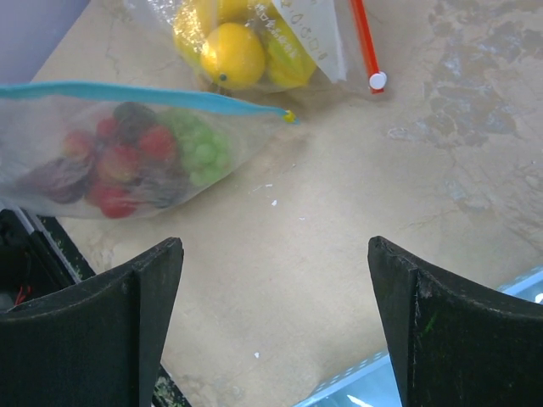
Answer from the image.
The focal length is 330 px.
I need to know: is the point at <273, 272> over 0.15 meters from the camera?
Yes.
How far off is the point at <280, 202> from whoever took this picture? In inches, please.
From the viewpoint of this photo, the point at <280, 202> is 14.7 inches away.
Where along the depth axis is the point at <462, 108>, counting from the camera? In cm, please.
The distance between the lens and the point at <462, 108> is 33.1 centimeters.
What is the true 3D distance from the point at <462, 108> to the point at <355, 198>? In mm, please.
The real-world distance between the point at <462, 108> and the point at <355, 198> is approximately 138 millimeters.
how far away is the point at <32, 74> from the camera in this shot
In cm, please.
The estimated depth of the point at <32, 74> from the camera is 57.9 centimeters.
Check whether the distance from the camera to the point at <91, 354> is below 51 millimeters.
No.
